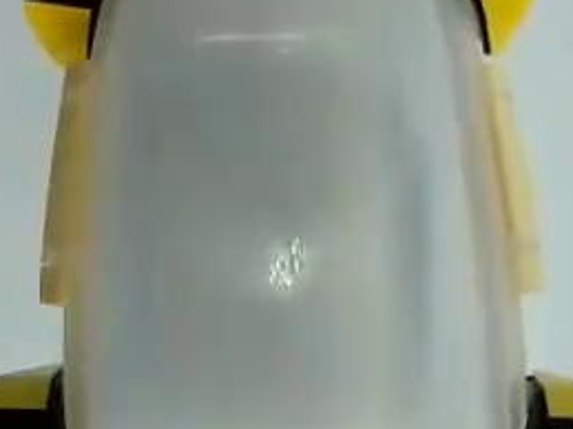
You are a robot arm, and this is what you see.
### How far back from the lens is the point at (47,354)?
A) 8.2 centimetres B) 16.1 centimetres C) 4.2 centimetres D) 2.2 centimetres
B) 16.1 centimetres

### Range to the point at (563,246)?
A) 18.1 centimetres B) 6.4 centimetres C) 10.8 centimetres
A) 18.1 centimetres

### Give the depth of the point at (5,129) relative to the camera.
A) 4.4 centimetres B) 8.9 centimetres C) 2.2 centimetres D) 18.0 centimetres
D) 18.0 centimetres

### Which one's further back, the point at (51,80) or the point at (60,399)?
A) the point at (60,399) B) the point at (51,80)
B) the point at (51,80)

